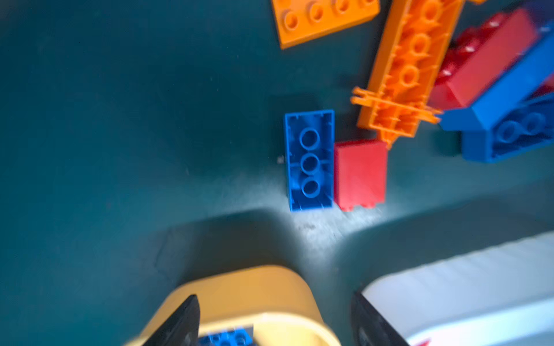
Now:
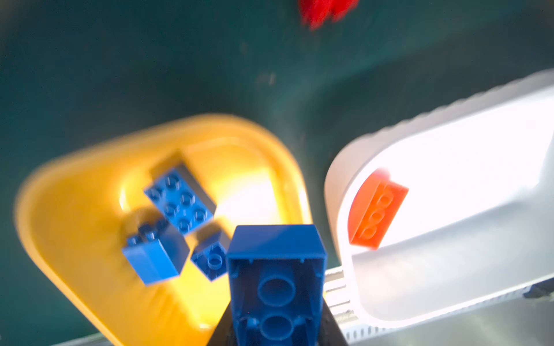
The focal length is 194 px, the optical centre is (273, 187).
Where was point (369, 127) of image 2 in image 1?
[396, 265]
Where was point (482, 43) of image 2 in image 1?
[498, 205]
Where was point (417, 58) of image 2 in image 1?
[439, 216]
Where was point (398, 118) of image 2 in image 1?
[424, 258]
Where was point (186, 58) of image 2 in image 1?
[241, 214]
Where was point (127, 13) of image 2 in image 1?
[202, 186]
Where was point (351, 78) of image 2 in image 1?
[380, 229]
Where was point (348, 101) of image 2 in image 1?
[377, 245]
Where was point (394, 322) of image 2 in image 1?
out of view
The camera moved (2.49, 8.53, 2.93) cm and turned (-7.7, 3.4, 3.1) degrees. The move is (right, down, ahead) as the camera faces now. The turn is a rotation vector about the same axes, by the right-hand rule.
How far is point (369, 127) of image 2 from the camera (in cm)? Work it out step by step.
Same point in image 1: (396, 265)
Lens distortion: small, but non-square pixels can throw off triangulation
Depth: about 16.8 cm
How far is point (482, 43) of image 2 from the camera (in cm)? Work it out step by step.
Same point in image 1: (498, 205)
Lens distortion: small, but non-square pixels can throw off triangulation
Depth: about 15.1 cm
